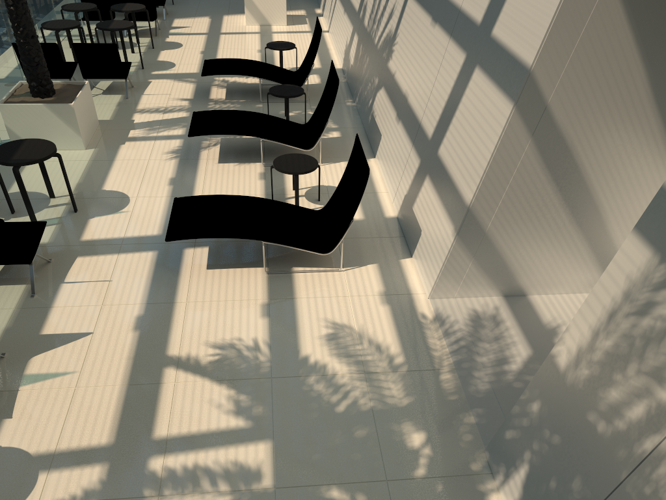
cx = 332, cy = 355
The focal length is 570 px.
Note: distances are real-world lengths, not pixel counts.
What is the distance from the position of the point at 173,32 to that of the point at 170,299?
10.4 meters

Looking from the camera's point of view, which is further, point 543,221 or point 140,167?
point 140,167

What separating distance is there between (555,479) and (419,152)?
14.4 ft

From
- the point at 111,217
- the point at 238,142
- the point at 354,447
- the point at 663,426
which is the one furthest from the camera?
the point at 238,142

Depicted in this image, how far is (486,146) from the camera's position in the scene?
195 inches

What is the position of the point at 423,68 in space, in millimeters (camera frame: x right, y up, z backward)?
(1079, 3432, -6790)

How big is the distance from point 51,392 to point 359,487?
106 inches

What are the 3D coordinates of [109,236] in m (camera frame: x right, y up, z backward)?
(-2.58, 1.37, -6.55)

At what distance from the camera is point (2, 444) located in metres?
4.31

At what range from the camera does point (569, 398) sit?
138 inches

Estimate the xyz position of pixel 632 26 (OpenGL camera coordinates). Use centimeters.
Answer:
(225, 248, -427)

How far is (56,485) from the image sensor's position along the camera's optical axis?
4.06 meters

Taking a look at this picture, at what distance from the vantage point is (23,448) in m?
4.29

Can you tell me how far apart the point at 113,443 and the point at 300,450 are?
1.44 metres

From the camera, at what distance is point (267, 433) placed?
4.47 m

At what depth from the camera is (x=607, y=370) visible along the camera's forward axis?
3.21 m

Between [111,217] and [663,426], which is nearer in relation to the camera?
[663,426]

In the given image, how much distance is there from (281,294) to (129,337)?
1549 mm

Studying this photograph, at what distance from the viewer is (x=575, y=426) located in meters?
3.41

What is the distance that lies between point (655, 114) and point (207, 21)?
12562mm

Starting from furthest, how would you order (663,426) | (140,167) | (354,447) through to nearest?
(140,167), (354,447), (663,426)

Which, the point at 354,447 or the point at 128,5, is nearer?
the point at 354,447

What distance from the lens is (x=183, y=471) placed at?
13.7 ft
